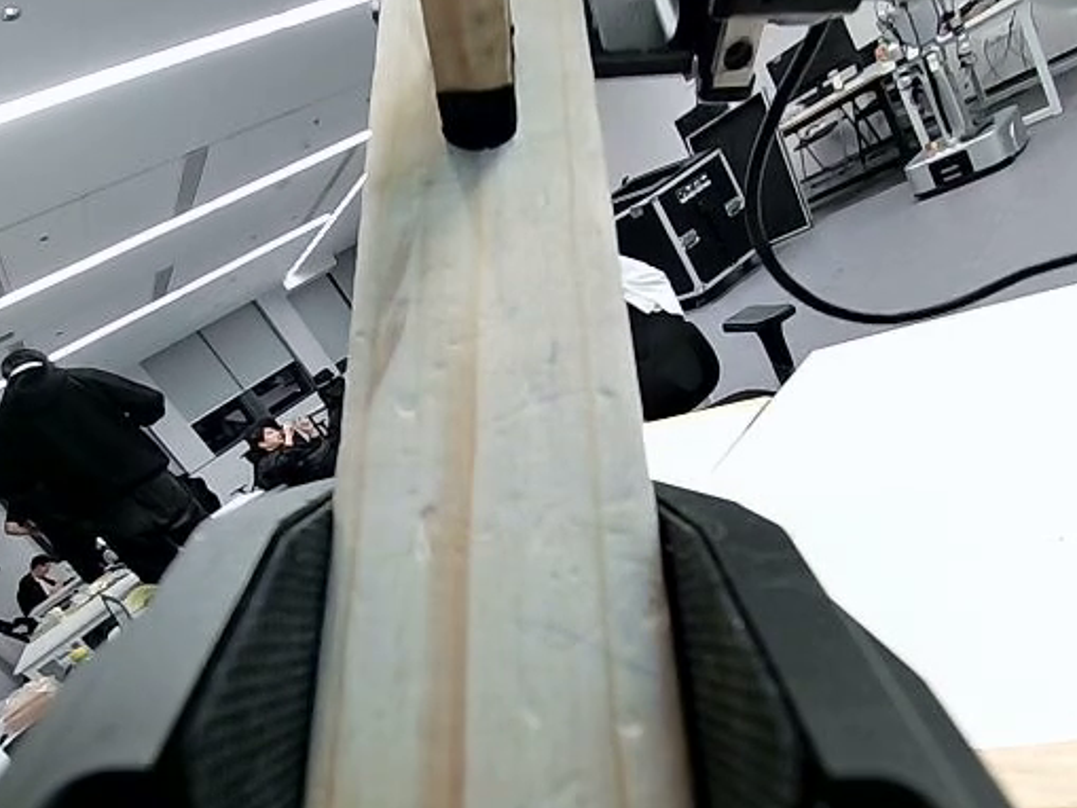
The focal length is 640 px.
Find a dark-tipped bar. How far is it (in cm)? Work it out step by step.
Pixel: (460, 9)
Edges: (425, 27), (510, 19)
Apparent span = √((510 − 425)² + (27 − 19)²) = 85 px
Physical span ≈ 1.2 cm
Distance from the camera = focal length × physical span / apparent span = 640 × 1.2 / 85 = 9.0 cm
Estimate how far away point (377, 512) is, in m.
0.080
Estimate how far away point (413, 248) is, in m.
0.097
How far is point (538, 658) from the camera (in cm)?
7.2
